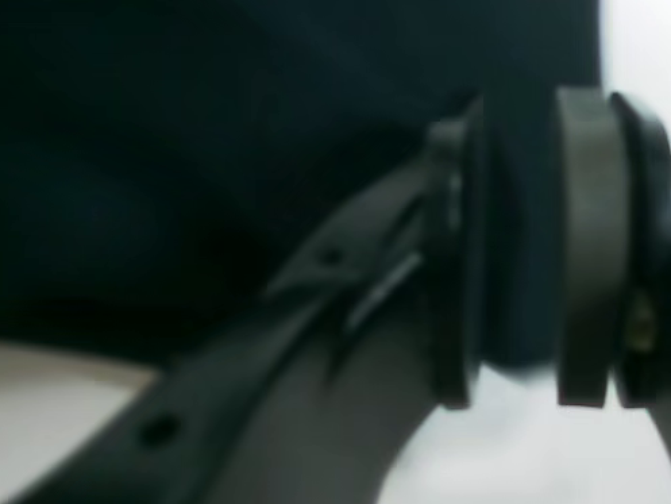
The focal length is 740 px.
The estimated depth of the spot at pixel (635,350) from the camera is 9.0 centimeters.
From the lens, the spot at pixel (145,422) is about 7.0 centimeters away.
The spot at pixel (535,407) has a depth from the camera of 19.6 centimeters.
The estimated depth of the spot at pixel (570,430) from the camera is 19.4 centimeters.
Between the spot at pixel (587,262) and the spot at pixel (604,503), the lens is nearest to the spot at pixel (587,262).
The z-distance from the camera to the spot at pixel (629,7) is 20.1 centimeters.
